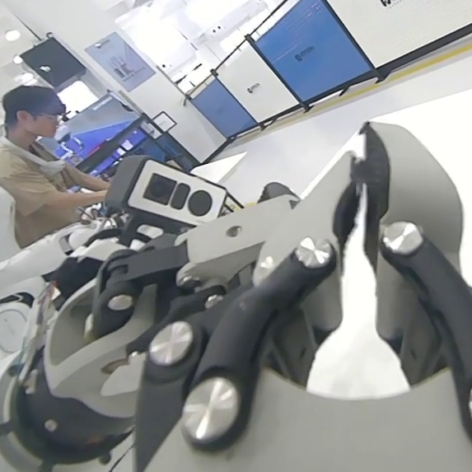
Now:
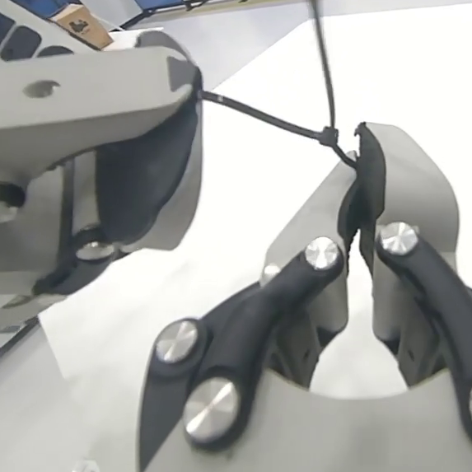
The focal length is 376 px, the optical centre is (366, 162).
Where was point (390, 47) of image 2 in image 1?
[444, 133]
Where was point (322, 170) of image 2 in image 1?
hidden
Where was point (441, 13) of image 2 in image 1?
out of view
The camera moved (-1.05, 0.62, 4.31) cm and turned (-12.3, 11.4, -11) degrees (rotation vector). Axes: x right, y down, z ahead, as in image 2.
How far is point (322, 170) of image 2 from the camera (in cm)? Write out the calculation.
In image 1: hidden, so can't triangulate
Depth ≈ 35.6 cm
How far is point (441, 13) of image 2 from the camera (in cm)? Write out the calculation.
In image 1: out of view, so can't triangulate
Depth ≈ 52.3 cm
